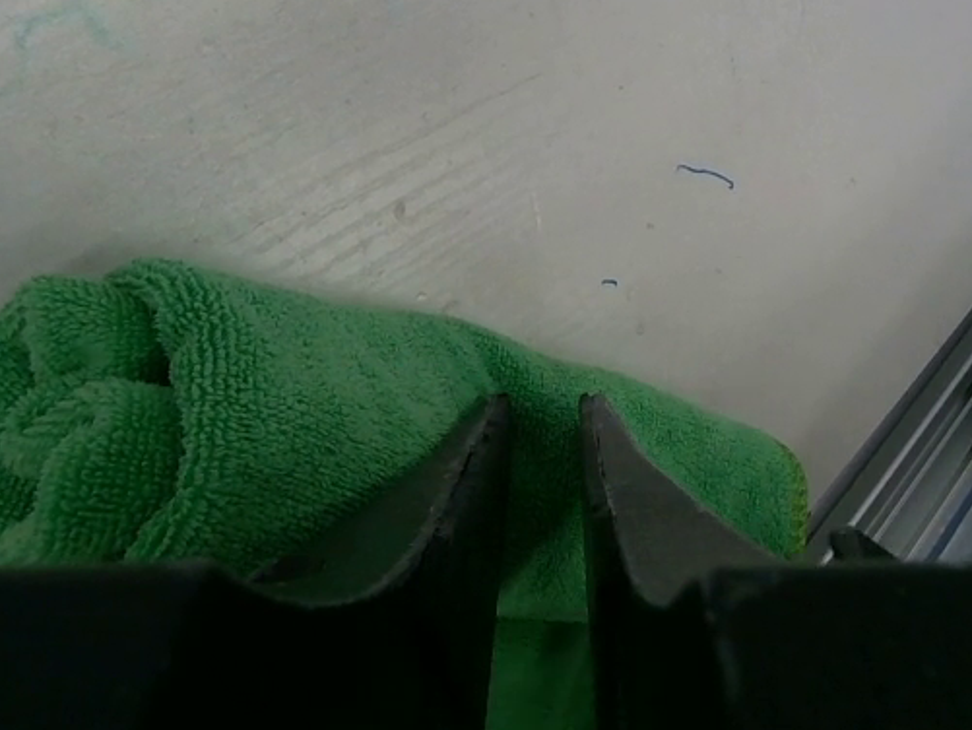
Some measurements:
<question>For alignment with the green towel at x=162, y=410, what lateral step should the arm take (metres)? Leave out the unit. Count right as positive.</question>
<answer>-0.052</answer>
